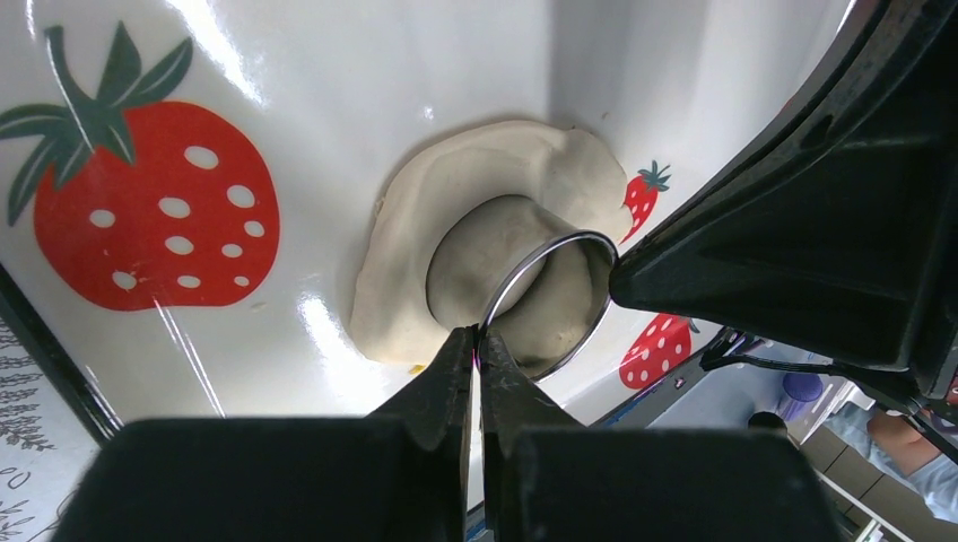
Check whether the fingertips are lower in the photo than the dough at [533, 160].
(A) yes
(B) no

A

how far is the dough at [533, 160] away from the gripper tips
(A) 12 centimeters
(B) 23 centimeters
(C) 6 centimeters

C

